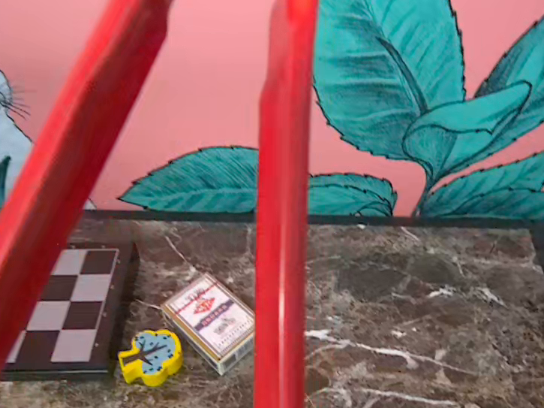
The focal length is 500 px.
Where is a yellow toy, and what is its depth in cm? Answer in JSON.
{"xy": [151, 362], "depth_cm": 45.5}
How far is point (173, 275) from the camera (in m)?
0.540
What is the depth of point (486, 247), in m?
0.563
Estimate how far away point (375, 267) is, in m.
0.545
